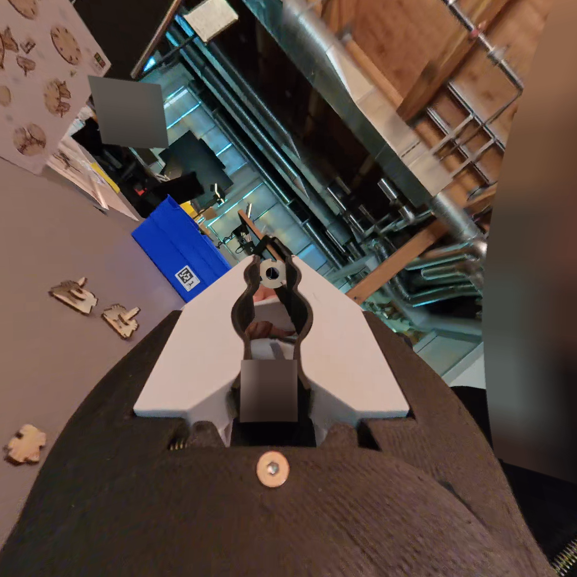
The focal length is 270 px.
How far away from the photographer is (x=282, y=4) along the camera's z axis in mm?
2409

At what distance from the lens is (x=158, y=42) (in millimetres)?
400

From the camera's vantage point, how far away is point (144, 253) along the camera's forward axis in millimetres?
487

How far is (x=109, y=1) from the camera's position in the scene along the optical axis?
0.306 metres

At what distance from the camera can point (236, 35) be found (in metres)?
4.266

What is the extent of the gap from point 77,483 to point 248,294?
0.223 ft

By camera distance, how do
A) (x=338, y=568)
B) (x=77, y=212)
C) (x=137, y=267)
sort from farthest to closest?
(x=137, y=267), (x=77, y=212), (x=338, y=568)

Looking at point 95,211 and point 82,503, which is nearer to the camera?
point 82,503

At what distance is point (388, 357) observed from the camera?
0.079m

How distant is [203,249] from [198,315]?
0.423m

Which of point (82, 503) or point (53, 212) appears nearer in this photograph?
point (82, 503)

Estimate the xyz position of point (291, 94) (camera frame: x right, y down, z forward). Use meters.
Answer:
(0.041, -3.070, 4.266)

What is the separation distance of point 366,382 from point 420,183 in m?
2.994

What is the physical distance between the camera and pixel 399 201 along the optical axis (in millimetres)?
3045

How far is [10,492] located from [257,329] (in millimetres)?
172

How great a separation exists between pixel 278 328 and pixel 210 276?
0.928 feet

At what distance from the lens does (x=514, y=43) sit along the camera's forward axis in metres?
2.093

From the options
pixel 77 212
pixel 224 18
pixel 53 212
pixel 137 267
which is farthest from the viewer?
pixel 224 18

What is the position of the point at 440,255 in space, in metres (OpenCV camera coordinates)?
(1.563, -0.335, 2.860)

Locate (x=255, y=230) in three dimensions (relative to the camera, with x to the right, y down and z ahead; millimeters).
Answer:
(-221, -387, 1785)

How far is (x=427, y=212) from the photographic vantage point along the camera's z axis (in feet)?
10.106

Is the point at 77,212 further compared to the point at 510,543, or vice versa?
the point at 77,212
